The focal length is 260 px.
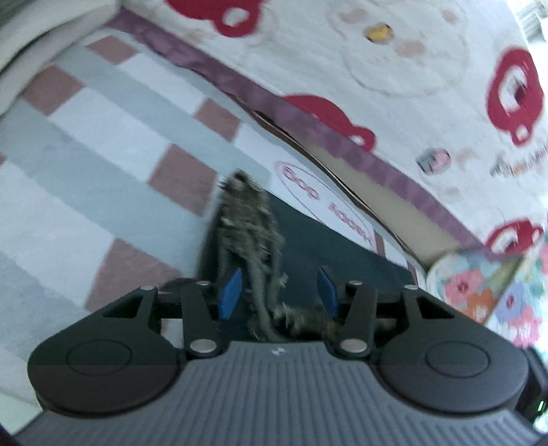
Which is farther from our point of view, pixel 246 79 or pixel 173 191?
pixel 246 79

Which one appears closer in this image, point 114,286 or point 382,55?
point 114,286

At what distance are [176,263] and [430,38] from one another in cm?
45.0

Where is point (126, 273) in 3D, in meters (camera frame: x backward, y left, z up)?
(-0.191, 0.129, -0.049)

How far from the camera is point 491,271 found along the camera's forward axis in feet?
2.057

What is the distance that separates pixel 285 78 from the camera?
0.350m

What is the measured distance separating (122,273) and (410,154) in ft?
1.543

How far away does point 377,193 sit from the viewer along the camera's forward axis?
498 mm

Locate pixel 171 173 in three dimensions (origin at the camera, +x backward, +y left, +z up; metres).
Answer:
(-0.265, 0.117, 0.048)

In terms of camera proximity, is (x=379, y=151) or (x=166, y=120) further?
(x=379, y=151)

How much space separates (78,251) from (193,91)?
28.7 centimetres

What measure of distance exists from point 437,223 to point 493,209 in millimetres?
168

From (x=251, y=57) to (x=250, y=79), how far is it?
3.7 cm

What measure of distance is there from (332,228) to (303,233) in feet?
0.285

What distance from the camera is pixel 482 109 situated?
0.317 metres

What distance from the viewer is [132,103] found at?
0.854 feet

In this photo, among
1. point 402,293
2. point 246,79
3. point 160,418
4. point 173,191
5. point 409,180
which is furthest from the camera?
point 409,180

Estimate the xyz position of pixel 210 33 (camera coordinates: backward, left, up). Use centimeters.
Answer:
(-30.0, 9.7, 27.1)

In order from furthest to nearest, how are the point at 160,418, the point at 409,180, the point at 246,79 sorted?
the point at 409,180 → the point at 246,79 → the point at 160,418

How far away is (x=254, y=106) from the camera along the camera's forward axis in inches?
15.30

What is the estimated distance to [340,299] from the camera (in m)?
0.103

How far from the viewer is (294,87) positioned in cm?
35.9

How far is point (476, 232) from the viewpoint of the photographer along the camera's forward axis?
53.1 cm
